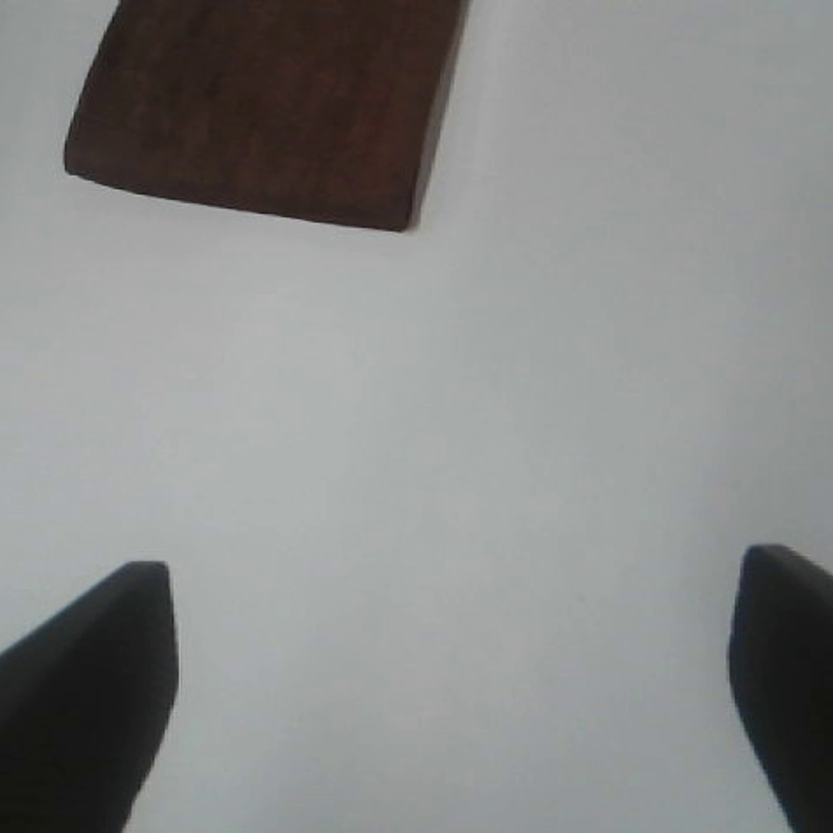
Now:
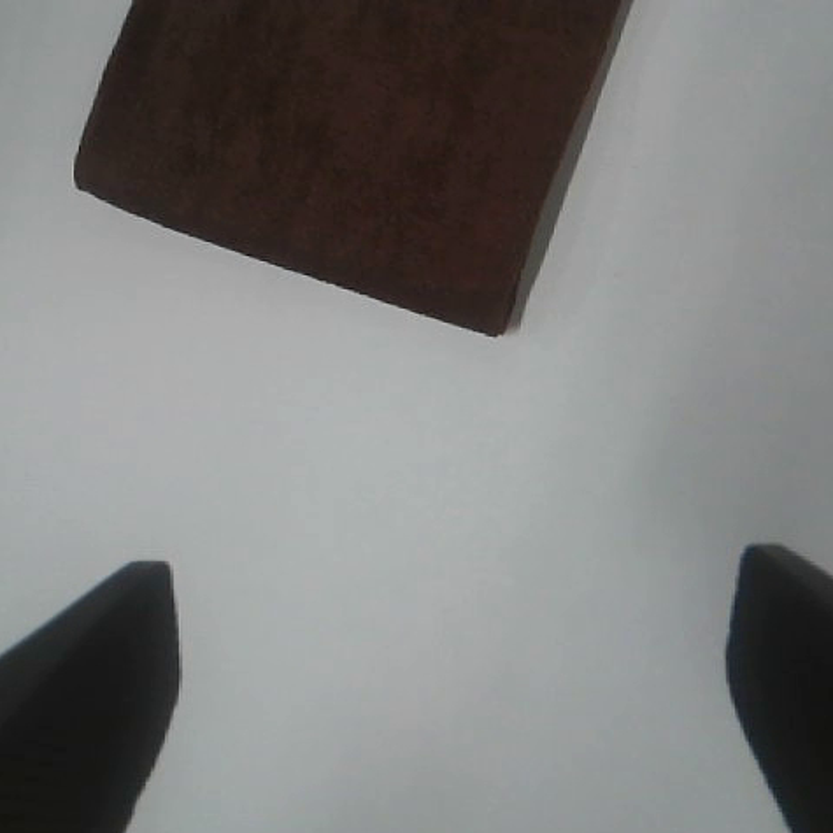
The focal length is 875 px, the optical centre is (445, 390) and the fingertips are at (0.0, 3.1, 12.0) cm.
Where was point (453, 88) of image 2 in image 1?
[352, 58]
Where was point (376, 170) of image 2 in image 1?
[299, 124]
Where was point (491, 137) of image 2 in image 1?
[384, 87]
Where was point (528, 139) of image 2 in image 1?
[410, 85]
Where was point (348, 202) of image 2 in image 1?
[280, 150]
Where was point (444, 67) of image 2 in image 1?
[344, 45]
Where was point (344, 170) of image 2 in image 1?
[276, 128]
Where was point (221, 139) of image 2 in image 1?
[180, 120]
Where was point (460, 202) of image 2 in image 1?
[364, 136]
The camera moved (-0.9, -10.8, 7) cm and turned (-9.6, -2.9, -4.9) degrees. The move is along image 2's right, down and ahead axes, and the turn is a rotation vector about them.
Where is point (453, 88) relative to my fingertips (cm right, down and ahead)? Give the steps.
In image 1: (352, 58)
Lens distortion: small
With the camera's turn undone = (352, 58) rotated by (9.6, 2.9, 4.9) degrees = (428, -127)
Shift in y = -127 − 88 = -215 px
Pixels from centre = -127 − 390 = -517 px
Depth = (focal length × move down − pixels from centre × move ahead) ÷ shift = (875 × (-10.8) − (-517) × 7) ÷ (-215) = (-9450 − (-3619)) ÷ (-215) = -5831 ÷ (-215) = 27.1 cm
Right of the camera = (x − centre x) × depth ÷ focal length = (453 − 445) × 27.1 ÷ 875 = 0.2 cm
Down from the camera = (y − centre y) × depth ÷ focal length = (88 − 390) × 27.1 ÷ 875 = -9.4 cm
From the fingertips = (right, down, depth) − fingertips = (0.2, -9.4, 27.1) − (0.0, 3.1, 12.0) = (0.2, -12.5, 15.1) cm
Between the fingers? no
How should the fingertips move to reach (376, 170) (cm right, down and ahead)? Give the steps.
In image 1: (299, 124)
Lens distortion: small
With the camera's turn undone = (299, 124) rotated by (9.6, 2.9, 4.9) degrees = (367, -55)
Shift in y = -55 − 170 = -225 px
Pixels from centre = -55 − 390 = -445 px
Depth = (focal length × move down − pixels from centre × move ahead) ÷ shift = (875 × (-10.8) − (-445) × 7) ÷ (-225) = (-9450 − (-3115)) ÷ (-225) = -6335 ÷ (-225) = 28.2 cm
Right of the camera = (x − centre x) × depth ÷ focal length = (376 − 445) × 28.2 ÷ 875 = -2.2 cm
Down from the camera = (y − centre y) × depth ÷ focal length = (170 − 390) × 28.2 ÷ 875 = -7.1 cm
From the fingertips = (right, down, depth) − fingertips = (-2.2, -7.1, 28.2) − (0.0, 3.1, 12.0) = (-2.2, -10.2, 16.2) cm
Between the fingers? no
